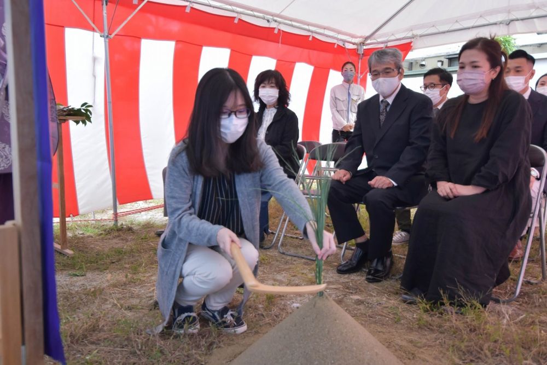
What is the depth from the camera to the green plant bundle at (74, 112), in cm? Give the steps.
Opposite edges: (57, 115), (92, 113)
True size across the line of sight: about 27.7 cm
Apparent size = sqrt((92 - 57)^2 + (115 - 113)^2) = 35 px
Focal length: about 440 px
Depth = focal length * true size / apparent size = 440 * 27.7 / 35 = 348.2 cm
